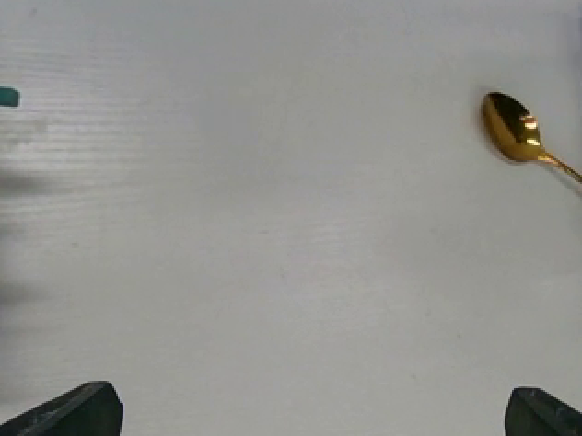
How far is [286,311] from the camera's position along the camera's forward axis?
40.8 centimetres

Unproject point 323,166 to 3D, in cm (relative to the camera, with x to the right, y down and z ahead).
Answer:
(1.9, -2.9, 42.7)

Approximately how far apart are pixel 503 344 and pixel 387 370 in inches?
3.18

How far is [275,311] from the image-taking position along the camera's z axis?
0.407 m

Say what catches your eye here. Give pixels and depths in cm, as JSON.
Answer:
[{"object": "table", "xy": [273, 234], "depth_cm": 41.3}]

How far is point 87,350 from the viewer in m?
0.378

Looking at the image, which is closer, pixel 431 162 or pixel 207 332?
pixel 207 332

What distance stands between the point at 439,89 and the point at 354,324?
0.156 metres

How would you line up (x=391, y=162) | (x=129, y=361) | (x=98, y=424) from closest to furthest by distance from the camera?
(x=98, y=424) → (x=129, y=361) → (x=391, y=162)

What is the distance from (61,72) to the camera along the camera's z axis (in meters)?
0.398

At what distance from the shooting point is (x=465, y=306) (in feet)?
1.436

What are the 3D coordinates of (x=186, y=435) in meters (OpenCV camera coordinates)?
(-0.057, 0.118, 0.384)

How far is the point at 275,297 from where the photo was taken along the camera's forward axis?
0.408 meters

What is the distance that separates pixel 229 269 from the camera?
0.404 meters

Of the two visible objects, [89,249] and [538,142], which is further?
[538,142]

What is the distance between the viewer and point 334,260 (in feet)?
1.379

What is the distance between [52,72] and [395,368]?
0.249 metres

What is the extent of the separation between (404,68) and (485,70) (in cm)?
5.6
